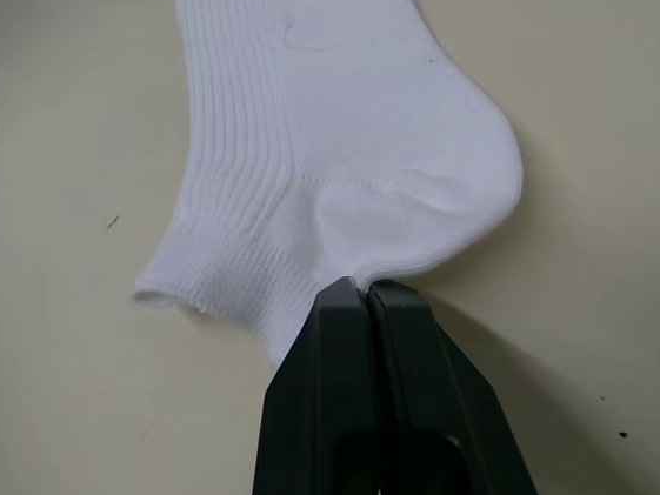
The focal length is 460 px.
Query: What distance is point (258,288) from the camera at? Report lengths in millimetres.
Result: It's about 106 millimetres away.
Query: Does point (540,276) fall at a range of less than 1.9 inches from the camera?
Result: No
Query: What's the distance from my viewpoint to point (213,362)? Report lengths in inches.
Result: The camera is 4.3 inches from point (213,362).
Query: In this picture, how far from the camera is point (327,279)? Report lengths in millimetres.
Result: The depth is 102 millimetres.
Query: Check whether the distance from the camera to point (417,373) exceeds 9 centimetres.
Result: No
